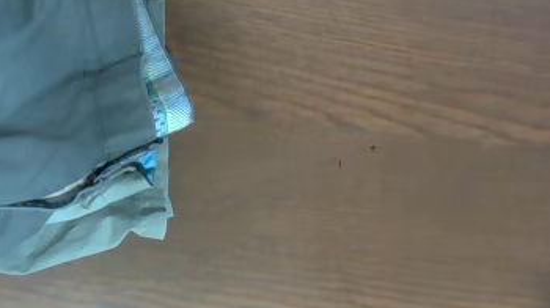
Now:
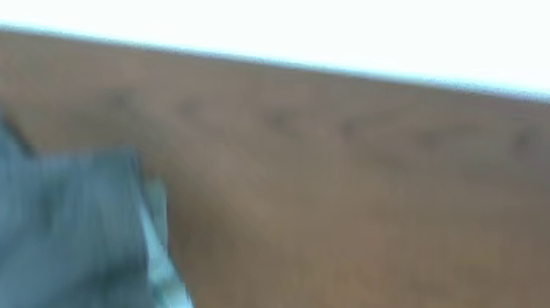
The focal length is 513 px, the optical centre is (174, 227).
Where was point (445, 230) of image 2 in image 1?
[472, 30]
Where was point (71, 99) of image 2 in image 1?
out of view
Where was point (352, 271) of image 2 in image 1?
[364, 73]
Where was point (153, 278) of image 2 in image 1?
[148, 74]
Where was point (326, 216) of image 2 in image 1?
[342, 9]
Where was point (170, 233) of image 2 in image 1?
[167, 25]
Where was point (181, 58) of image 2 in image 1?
out of view
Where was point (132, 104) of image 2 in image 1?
out of view
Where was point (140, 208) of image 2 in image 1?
out of view
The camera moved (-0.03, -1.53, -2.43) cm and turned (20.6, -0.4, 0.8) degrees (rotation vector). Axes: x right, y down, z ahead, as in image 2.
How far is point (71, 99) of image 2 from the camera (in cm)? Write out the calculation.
In image 1: out of view, so can't triangulate
Depth ~ 60.9 cm
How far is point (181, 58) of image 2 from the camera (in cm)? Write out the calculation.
In image 1: out of view, so can't triangulate
Depth ~ 66.2 cm
